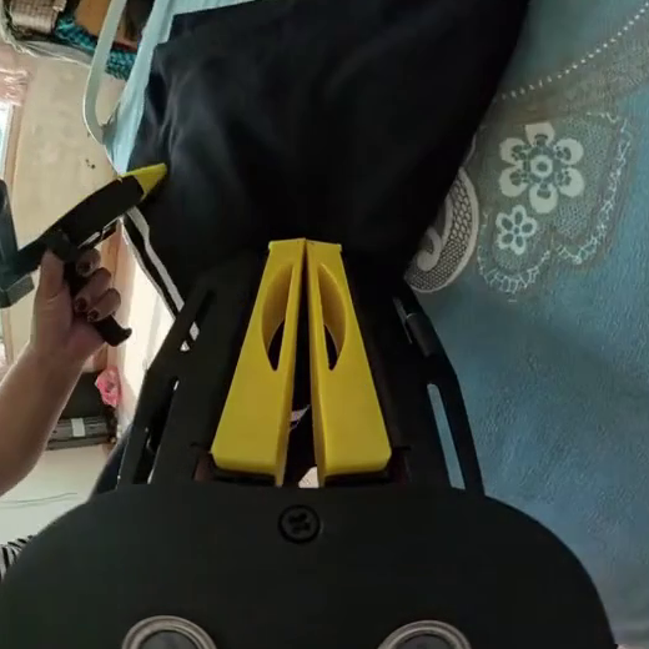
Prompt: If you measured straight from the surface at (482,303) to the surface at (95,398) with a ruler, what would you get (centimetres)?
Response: 376.0

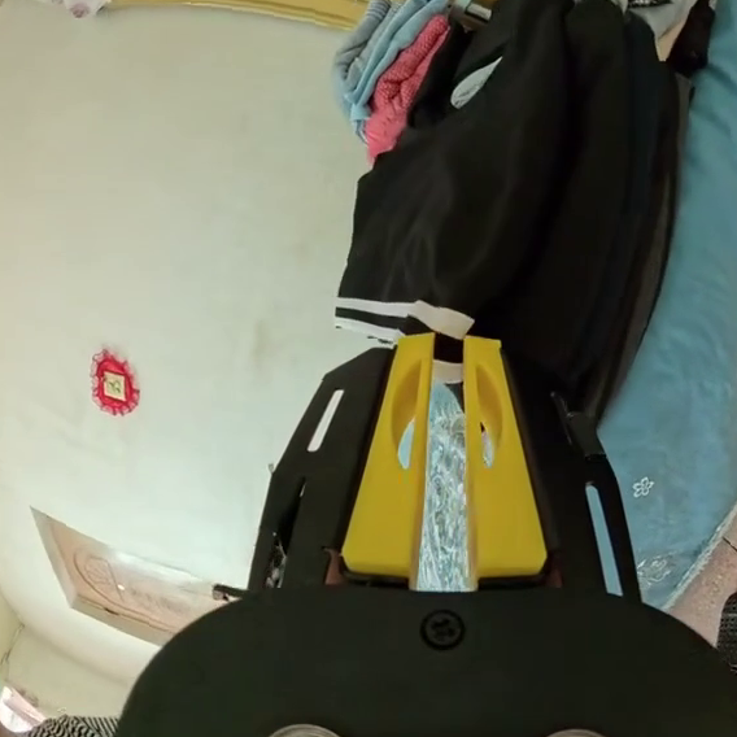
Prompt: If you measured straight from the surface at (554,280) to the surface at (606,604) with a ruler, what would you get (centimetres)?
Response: 19.8

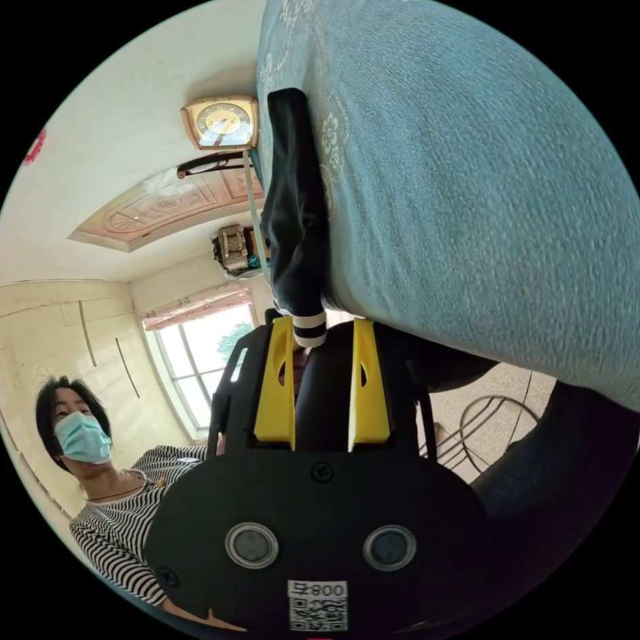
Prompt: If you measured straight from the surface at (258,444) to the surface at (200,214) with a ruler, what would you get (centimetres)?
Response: 245.8

